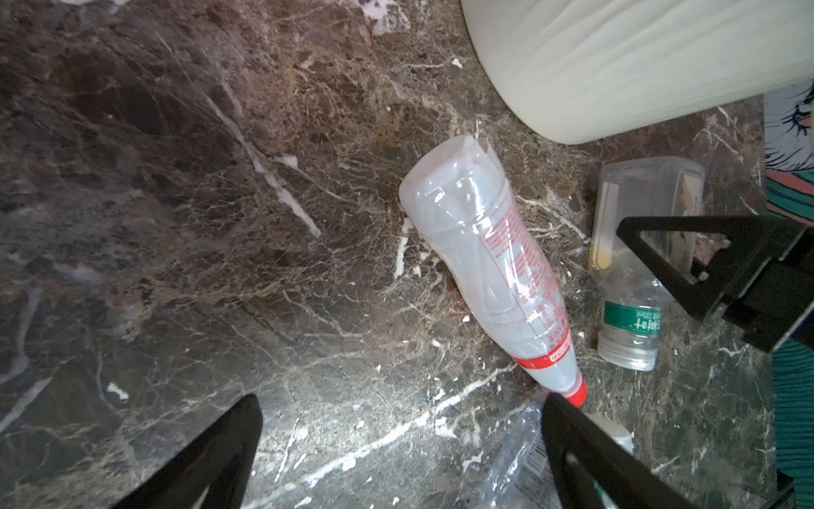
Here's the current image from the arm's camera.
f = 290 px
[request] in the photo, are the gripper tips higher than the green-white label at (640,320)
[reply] no
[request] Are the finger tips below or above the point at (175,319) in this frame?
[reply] below
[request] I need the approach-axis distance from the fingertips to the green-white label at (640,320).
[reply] ~11.7 centimetres
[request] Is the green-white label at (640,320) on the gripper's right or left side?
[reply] right
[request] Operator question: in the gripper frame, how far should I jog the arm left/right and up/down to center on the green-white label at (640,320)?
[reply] 19.4 centimetres right, 6.5 centimetres down
